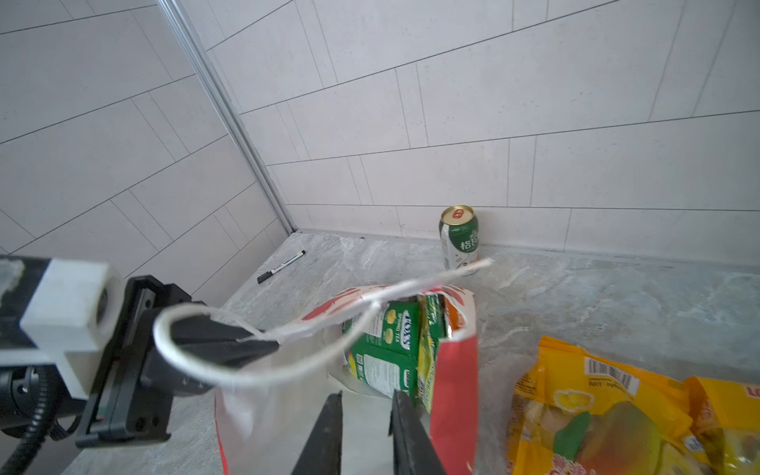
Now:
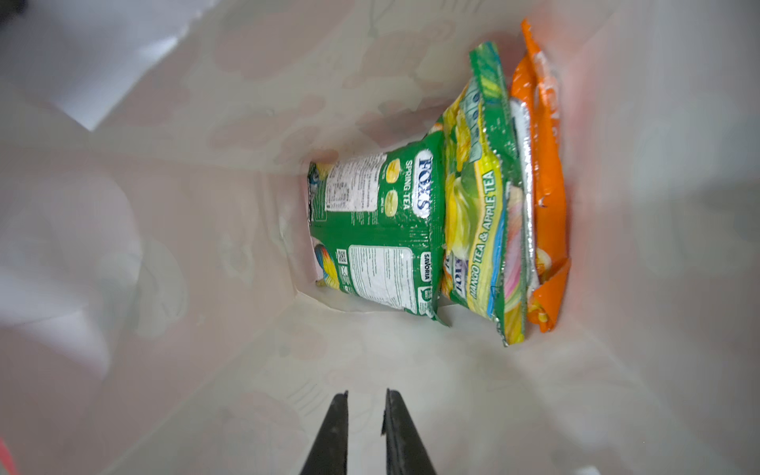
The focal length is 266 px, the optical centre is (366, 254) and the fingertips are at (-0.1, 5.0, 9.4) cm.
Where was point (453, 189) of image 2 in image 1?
[421, 342]
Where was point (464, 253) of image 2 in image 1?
[424, 380]
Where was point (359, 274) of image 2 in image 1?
[369, 373]
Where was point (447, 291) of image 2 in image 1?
[418, 396]
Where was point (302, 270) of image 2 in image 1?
[334, 362]
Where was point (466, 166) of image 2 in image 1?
[427, 331]
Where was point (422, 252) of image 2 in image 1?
[405, 369]
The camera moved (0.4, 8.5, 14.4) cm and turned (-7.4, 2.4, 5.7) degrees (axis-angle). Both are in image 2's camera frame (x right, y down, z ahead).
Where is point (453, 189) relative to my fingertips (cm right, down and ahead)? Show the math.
Same point in image 1: (421, 342)
Lens distortion: small, but non-square pixels can throw off triangulation
Depth ≈ 16.9 cm
Right of the camera ≈ 5.5 cm
Down from the camera ≈ -3.9 cm
Offset = (right, down, depth) − fingertips = (5.5, -3.9, 16.9) − (-0.1, 5.0, 9.4) = (5.6, -8.9, 7.5) cm
Would the fingertips close on that exact spot? no
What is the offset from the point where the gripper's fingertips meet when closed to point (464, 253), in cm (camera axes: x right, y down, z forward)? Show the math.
Same point in image 1: (424, 380)
Lens distortion: small, but non-square pixels can throw off triangulation
Depth ≈ 16.7 cm
Right of the camera = (x − centre x) × depth / focal length = (464 − 366) × 16.7 / 266 = 6.2 cm
Down from the camera = (y − centre y) × depth / focal length = (253 − 254) × 16.7 / 266 = -0.1 cm
Offset = (right, down, depth) − fingertips = (6.2, -0.1, 16.7) − (-0.1, 5.0, 9.4) = (6.3, -5.1, 7.3) cm
Would the fingertips close on that exact spot? no
